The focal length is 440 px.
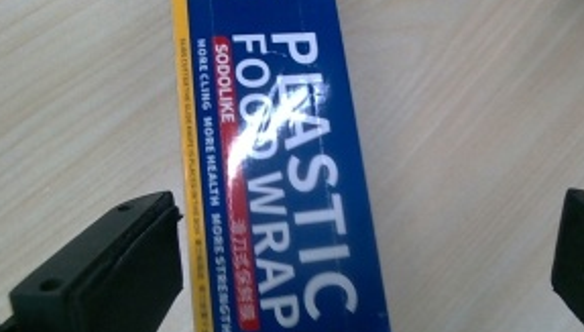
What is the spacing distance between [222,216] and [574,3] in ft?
0.671

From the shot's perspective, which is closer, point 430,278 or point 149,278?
point 149,278

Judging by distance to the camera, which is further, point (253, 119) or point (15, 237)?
point (15, 237)

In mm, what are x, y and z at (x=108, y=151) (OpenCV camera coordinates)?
(-72, -5, 181)

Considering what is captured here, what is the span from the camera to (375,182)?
0.181 m

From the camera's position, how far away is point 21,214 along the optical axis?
17.3 centimetres

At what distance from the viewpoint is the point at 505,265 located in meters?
0.173

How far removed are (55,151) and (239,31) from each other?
0.309 ft

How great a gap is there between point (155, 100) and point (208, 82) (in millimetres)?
63

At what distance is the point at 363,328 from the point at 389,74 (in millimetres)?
118

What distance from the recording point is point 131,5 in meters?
0.199

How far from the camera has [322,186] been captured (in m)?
0.126

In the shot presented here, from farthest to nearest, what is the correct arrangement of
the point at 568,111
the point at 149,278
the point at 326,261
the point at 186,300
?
the point at 568,111
the point at 186,300
the point at 326,261
the point at 149,278

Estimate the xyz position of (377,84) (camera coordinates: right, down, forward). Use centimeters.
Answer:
(3.8, -3.6, 19.3)

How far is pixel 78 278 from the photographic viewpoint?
0.216ft

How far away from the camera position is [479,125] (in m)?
0.190

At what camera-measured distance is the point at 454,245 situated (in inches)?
6.89

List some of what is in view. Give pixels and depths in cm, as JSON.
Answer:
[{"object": "box", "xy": [300, 192], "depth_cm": 12.4}]
